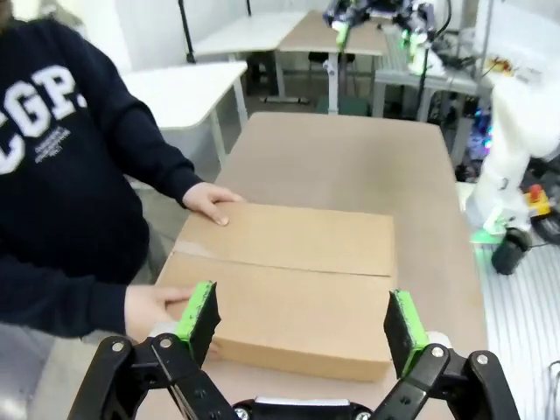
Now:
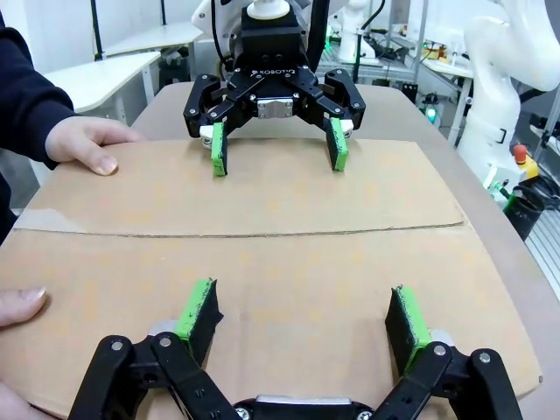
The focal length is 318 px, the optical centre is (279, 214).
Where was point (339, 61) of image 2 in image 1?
[408, 71]
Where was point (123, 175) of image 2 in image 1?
[234, 227]
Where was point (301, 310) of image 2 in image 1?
[300, 304]
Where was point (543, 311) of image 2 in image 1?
[467, 331]
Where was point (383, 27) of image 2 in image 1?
[457, 29]
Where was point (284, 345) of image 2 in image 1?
[291, 315]
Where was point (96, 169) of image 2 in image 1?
[217, 222]
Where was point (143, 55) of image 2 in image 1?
[233, 66]
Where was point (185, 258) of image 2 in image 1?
[263, 279]
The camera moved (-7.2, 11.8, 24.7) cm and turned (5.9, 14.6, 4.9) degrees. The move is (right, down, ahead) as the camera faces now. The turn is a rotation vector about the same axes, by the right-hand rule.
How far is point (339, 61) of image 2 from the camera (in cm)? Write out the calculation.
Same point in image 1: (408, 71)
Lens distortion: too large to triangulate
Estimated depth ≈ 143.5 cm
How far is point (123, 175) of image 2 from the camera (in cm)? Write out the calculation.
Same point in image 1: (234, 227)
Lens distortion: too large to triangulate
Estimated depth ≈ 23.8 cm
